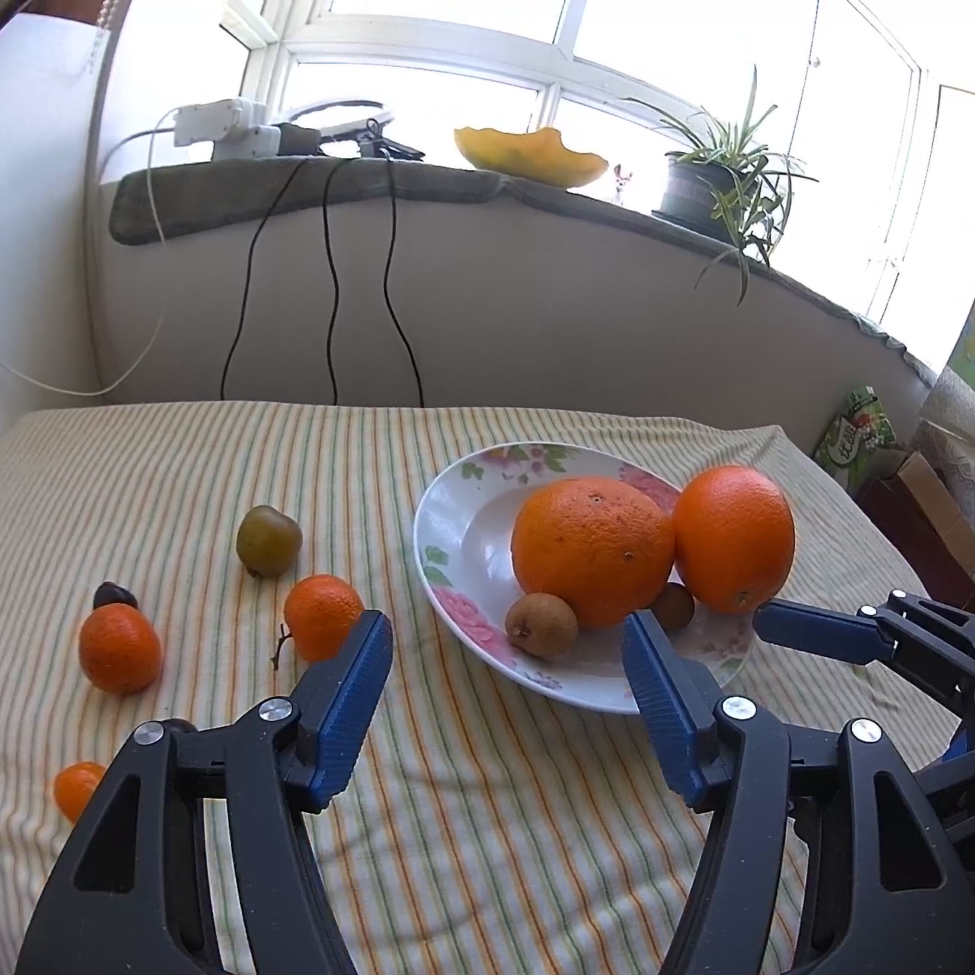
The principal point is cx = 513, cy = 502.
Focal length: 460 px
**Question:** Estimate the offset from the camera to the potted plant in millimeters, expressed along x right, y down, z forward.
**Answer:** (259, -364, 405)

